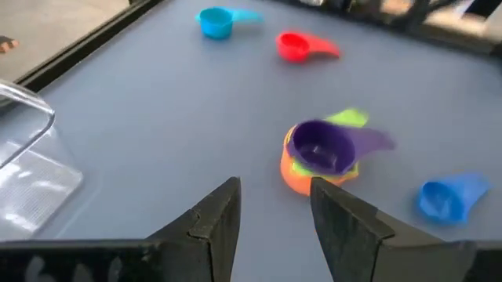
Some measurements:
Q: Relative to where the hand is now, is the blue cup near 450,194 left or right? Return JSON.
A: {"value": "right"}
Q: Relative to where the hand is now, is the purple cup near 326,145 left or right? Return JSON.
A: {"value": "right"}
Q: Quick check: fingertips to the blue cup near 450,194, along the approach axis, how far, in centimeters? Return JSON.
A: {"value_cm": 17.9}
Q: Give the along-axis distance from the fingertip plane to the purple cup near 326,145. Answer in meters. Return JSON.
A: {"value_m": 0.205}
